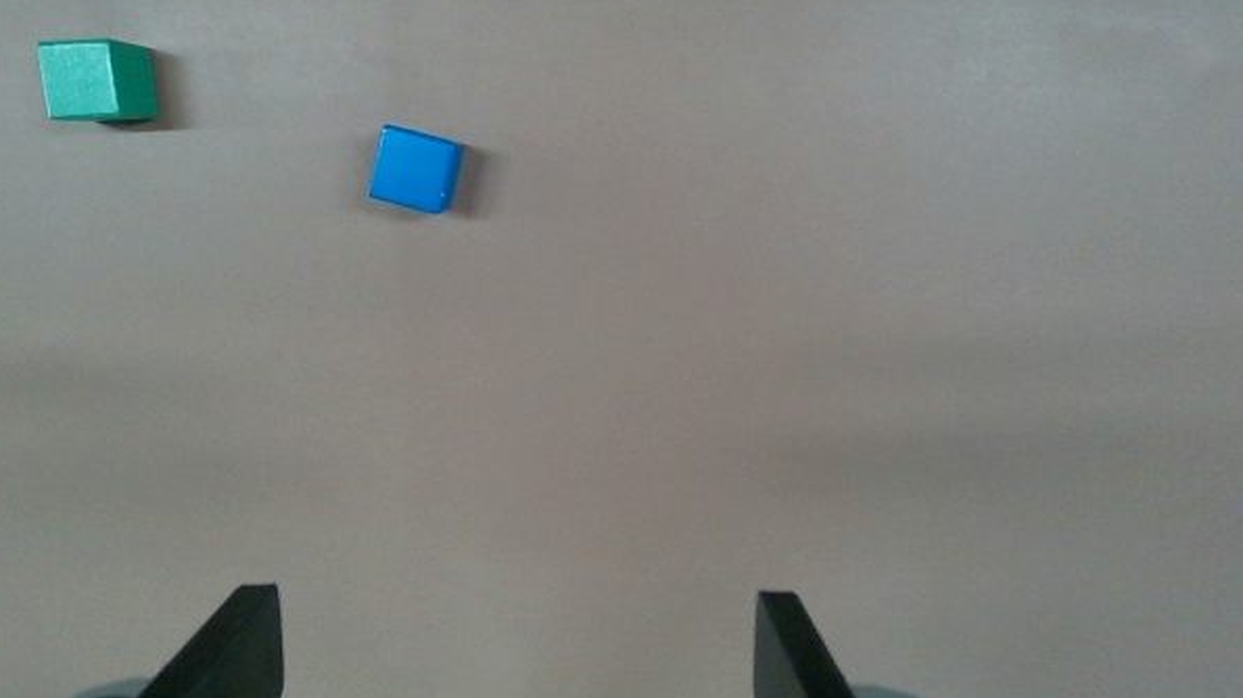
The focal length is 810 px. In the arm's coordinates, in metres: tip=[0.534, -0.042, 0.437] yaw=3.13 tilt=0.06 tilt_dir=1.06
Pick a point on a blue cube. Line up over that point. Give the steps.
Blue cube: pixel (418, 168)
Spot straight below the gripper: (576, 297)
Gap right in the picture ≈ -0.102 m
Gap up in the picture ≈ 0.095 m
Picture right, in the arm's axes = (cos(yaw), sin(yaw)) = (cos(3.13), sin(3.13)) = (-1.000, 0.012)
Picture up, in the arm's axes = (-sin(yaw), cos(yaw)) = (-0.012, -1.000)
Move = gap right × picture right + gap up × picture up = -0.102 × (-1.000, 0.012) + 0.095 × (-0.012, -1.000) = (0.101, -0.096) m
Target = tip + move = (0.534, -0.042) + (0.101, -0.096) = (0.635, -0.138) m
Distance to move = √(0.101² + (-0.096)²) = 0.139 m
Lined up before moving (within 0.02 m)? 0.139 ≥ 0.02, so no
